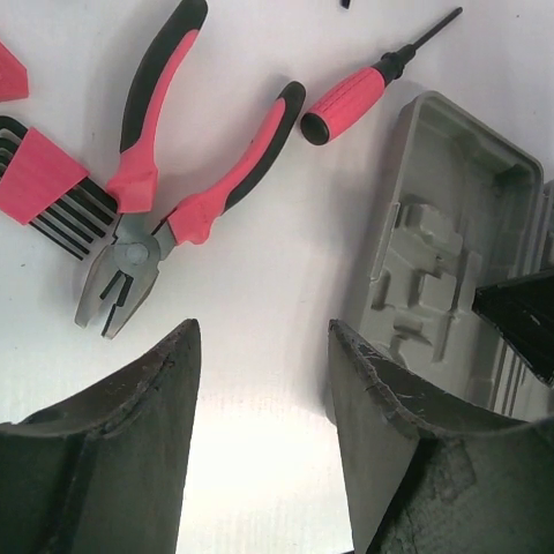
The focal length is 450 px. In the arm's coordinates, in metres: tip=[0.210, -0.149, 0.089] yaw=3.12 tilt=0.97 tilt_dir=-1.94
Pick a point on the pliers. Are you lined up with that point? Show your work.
Pliers: at (126, 268)
Going straight down, the gripper lands at: (193, 318)
Error right in the image ≈ -0.035 m
Error up in the image ≈ 0.023 m
Image right, in the arm's axes = (cos(yaw), sin(yaw)) = (cos(3.12), sin(3.12)) = (-1.000, 0.022)
Image up, in the arm's axes = (-sin(yaw), cos(yaw)) = (-0.022, -1.000)
Move = error right · image right + error up · image up = -0.035 · (-1.000, 0.022) + 0.023 · (-0.022, -1.000) = (0.034, -0.024) m
Goal = tip + move = (0.210, -0.149) + (0.034, -0.024) = (0.244, -0.173) m
Length of the move = √(0.034² + (-0.024)²) = 0.042 m
Lined up (within 0.02 m)? 0.042 ≥ 0.02, so no
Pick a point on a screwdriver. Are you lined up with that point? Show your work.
Screwdriver: at (357, 92)
Going straight down, the gripper lands at: (193, 318)
Error right in the image ≈ 0.084 m
Error up in the image ≈ 0.119 m
Image right, in the arm's axes = (cos(yaw), sin(yaw)) = (cos(3.12), sin(3.12)) = (-1.000, 0.022)
Image up, in the arm's axes = (-sin(yaw), cos(yaw)) = (-0.022, -1.000)
Move = error right · image right + error up · image up = 0.084 · (-1.000, 0.022) + 0.119 · (-0.022, -1.000) = (-0.087, -0.117) m
Goal = tip + move = (0.210, -0.149) + (-0.087, -0.117) = (0.123, -0.266) m
Length of the move = √((-0.087)² + (-0.117)²) = 0.146 m
Lined up (within 0.02 m)? 0.146 ≥ 0.02, so no
